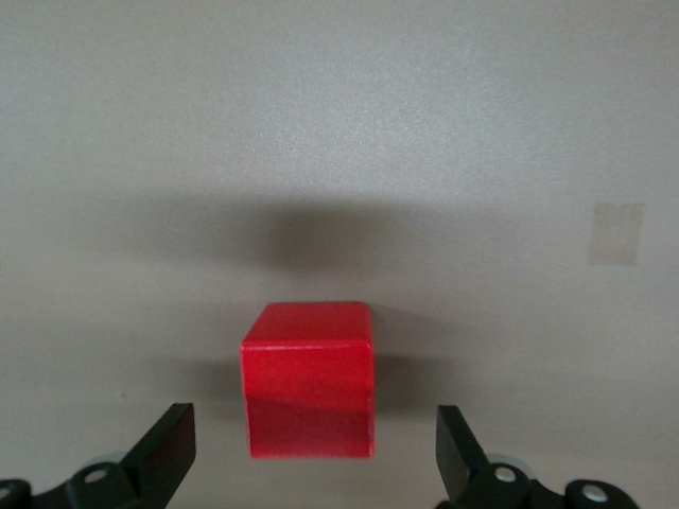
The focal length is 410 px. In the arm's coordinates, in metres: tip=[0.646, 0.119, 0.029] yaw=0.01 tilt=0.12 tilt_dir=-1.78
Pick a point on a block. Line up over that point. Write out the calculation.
Block: pixel (309, 379)
Where the gripper would land: (317, 414)
Error right in the image ≈ -0.002 m
Error up in the image ≈ 0.020 m
Image right, in the arm's axes = (cos(yaw), sin(yaw)) = (cos(0.01), sin(0.01)) = (1.000, 0.010)
Image up, in the arm's axes = (-sin(yaw), cos(yaw)) = (-0.010, 1.000)
Move = error right * image right + error up * image up = -0.002 * (1.000, 0.010) + 0.020 * (-0.010, 1.000) = (-0.002, 0.020) m
Goal = tip + move = (0.646, 0.119) + (-0.002, 0.020) = (0.644, 0.139) m
Distance to move = sqrt((-0.002)^2 + 0.020^2) = 0.02010 m
Lined up before the move (within 0.02 m)? 0.02010 >= 0.02, so no
